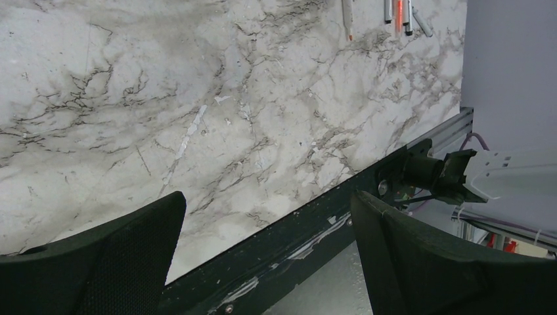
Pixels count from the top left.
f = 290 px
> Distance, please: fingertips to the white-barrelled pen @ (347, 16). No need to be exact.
34 centimeters
